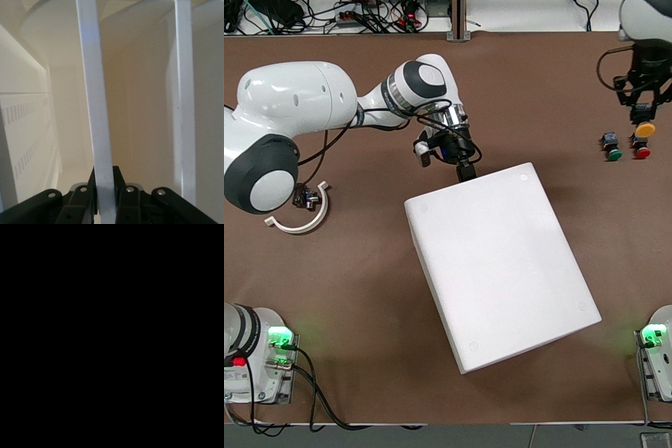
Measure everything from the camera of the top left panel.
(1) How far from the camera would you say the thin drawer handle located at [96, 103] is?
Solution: 10.8 cm
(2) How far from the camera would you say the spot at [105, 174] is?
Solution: 11.5 cm
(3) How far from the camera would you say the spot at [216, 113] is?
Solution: 18.5 cm
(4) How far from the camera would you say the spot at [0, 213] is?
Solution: 9.5 cm
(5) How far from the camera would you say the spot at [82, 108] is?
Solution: 45.5 cm
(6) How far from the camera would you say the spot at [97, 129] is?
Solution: 11.0 cm
